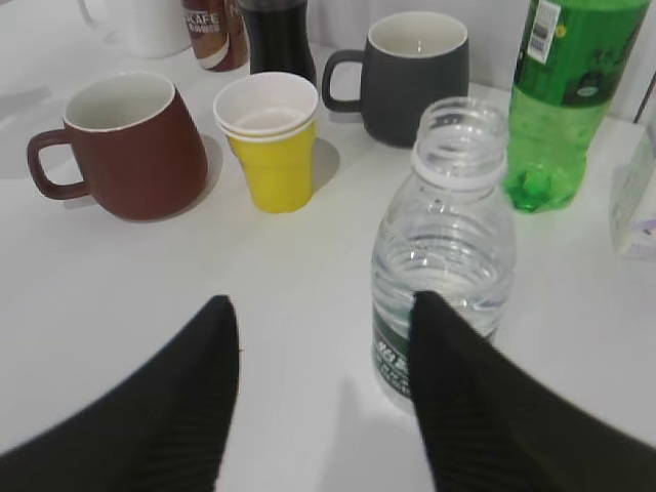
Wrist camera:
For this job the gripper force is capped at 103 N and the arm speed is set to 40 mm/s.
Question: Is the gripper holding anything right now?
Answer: No, its jaws are open with nothing held between them.

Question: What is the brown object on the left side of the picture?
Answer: A mug with a handle

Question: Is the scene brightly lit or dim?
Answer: Brightly lit

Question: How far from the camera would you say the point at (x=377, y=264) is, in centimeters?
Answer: 20.9 centimetres from the camera.

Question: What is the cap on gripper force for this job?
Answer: 103 N

